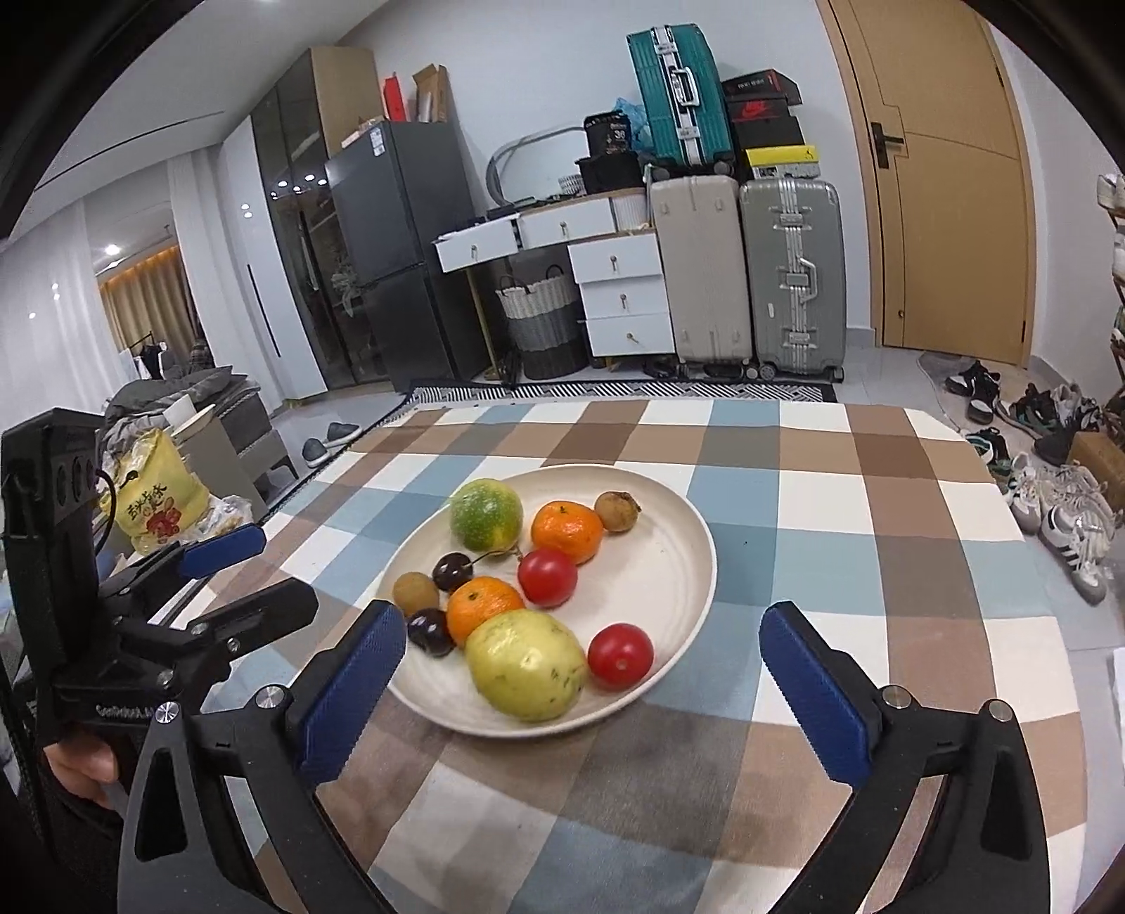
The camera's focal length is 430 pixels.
<question>If the two objects were slid sideways until they lined up along the camera's line of sight, which would be blocked from view, the green-mottled round fruit @ (487, 515) or the cherry tomato @ (621, 656)?</question>
<answer>the green-mottled round fruit</answer>
<question>If you moved straight from the lens to each object at the same pace, which trip, to the green-mottled round fruit @ (487, 515) or the cherry tomato @ (621, 656), would be slower?</question>
<answer>the green-mottled round fruit</answer>
<question>A caption banner slides in from one edge of the photo. From which edge, top or bottom, must it come to cover the green-mottled round fruit @ (487, 515) before the cherry tomato @ (621, 656)?</question>
<answer>top</answer>
